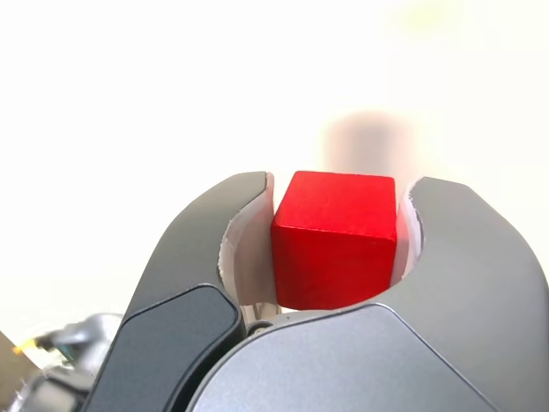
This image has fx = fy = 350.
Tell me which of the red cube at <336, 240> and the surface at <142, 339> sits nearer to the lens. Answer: The surface at <142, 339> is in front.
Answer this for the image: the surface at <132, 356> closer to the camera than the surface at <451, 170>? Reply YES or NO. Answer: YES.
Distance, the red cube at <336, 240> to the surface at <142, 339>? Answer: Close to 6.1 centimeters.
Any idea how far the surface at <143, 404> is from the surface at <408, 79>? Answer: Close to 23.5 centimeters.
